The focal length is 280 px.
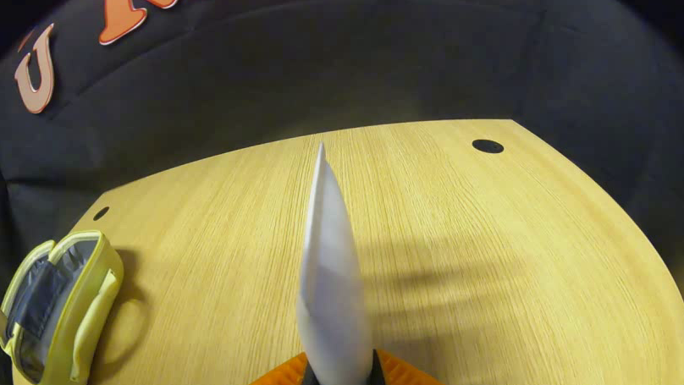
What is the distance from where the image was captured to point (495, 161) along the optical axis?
0.369m

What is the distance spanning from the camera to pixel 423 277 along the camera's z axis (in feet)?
0.716

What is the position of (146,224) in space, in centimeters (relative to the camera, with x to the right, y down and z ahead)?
(-33.0, 4.6, 37.0)

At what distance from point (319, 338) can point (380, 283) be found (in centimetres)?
14.3

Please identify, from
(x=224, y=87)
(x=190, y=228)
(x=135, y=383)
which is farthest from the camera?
(x=224, y=87)

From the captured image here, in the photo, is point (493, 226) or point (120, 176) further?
point (120, 176)

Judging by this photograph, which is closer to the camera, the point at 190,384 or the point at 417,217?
the point at 190,384

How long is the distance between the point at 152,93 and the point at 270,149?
0.277 meters

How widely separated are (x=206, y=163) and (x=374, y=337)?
1.602 ft

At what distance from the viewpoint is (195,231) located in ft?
1.092

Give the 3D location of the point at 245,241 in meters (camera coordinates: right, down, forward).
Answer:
(-0.115, 0.063, 0.302)

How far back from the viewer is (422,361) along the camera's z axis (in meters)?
0.151

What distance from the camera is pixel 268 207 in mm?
349

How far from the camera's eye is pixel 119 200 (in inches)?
18.39

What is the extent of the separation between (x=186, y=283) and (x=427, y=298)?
0.259 meters

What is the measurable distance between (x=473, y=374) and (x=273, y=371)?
0.455ft

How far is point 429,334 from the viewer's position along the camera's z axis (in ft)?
0.557

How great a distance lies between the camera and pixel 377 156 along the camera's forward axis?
0.416 meters

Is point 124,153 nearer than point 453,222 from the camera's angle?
No

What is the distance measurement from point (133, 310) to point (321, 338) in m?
0.299

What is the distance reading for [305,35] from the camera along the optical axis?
1.196ft

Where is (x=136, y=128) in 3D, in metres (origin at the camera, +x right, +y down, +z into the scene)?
(-0.416, -0.175, 0.428)

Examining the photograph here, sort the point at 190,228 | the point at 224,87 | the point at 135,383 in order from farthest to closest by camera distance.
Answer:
1. the point at 224,87
2. the point at 190,228
3. the point at 135,383
